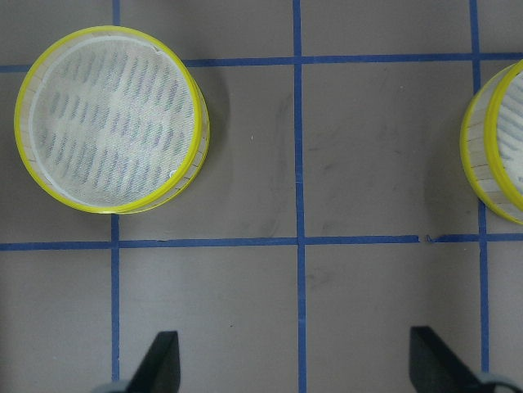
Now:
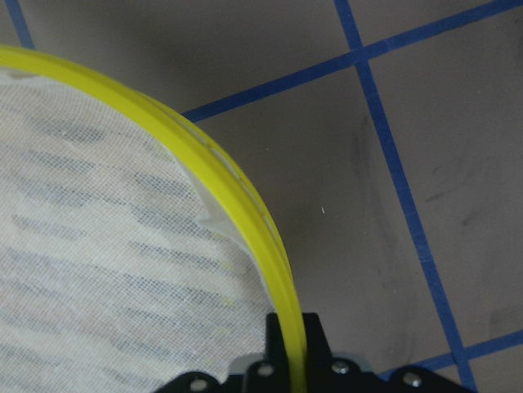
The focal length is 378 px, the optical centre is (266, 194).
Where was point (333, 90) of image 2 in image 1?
[277, 74]
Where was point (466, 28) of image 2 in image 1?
[358, 64]
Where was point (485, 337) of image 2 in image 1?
[317, 234]
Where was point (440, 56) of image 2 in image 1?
[340, 74]
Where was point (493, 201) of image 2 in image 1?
[344, 161]
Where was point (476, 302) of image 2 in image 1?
[319, 213]
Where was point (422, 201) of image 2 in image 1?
[307, 149]
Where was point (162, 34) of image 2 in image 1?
[194, 12]
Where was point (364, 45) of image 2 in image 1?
[302, 55]
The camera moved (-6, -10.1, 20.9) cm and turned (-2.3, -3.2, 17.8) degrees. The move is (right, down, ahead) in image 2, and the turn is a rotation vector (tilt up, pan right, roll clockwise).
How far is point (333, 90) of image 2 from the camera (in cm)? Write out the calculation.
In image 1: (277, 74)
Lens distortion: small
With the camera's turn undone = (277, 74) rotated by (2.3, 3.2, -17.8) degrees = (258, 56)
Shift in x = 258 - 333 = -75 px
Pixels from centre = 258 - 266 = -8 px
Depth = (focal length * move right - pixels from centre * move ahead) / shift = (378 * (-6) - (-8) * 20.9) / (-75) = (-2268 - (-167.2)) / (-75) = -2100.8 / (-75) = 28.0 cm
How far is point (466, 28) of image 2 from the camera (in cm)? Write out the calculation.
In image 1: (358, 64)
Lens distortion: small
With the camera's turn undone = (358, 64) rotated by (2.3, 3.2, -17.8) degrees = (334, 19)
Shift in x = 334 - 466 = -132 px
Pixels from centre = 334 - 266 = 68 px
Depth = (focal length * move right - pixels from centre * move ahead) / shift = (378 * (-6) - 68 * 20.9) / (-132) = (-2268 - 1421.2) / (-132) = -3689.2 / (-132) = 27.9 cm
